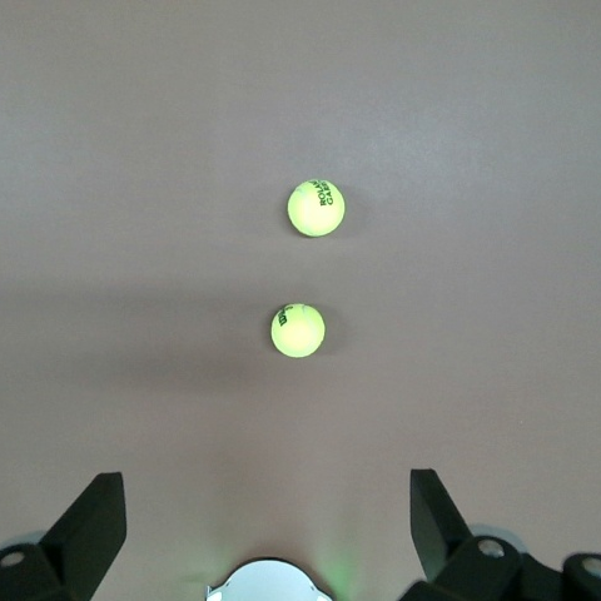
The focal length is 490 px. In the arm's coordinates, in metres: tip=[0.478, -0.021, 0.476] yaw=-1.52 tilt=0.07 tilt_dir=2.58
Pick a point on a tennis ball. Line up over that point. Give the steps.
Tennis ball: pixel (298, 324)
Going straight down, the gripper lands at: (301, 285)
Gap right in the image: about -0.003 m
Gap up in the image: about -0.041 m
Image right, in the arm's axes = (cos(yaw), sin(yaw)) = (cos(-1.52), sin(-1.52)) = (0.051, -0.999)
Image up, in the arm's axes = (-sin(yaw), cos(yaw)) = (0.999, 0.051)
Move = gap right * image right + gap up * image up = -0.003 * (0.051, -0.999) + (-0.041) * (0.999, 0.051) = (-0.041, 0.001) m
New position = tip + move = (0.478, -0.021) + (-0.041, 0.001) = (0.437, -0.020) m
Distance to move = sqrt((-0.041)^2 + 0.001^2) = 0.041 m
Already lined up (within 0.02 m)? 0.041 >= 0.02, so no
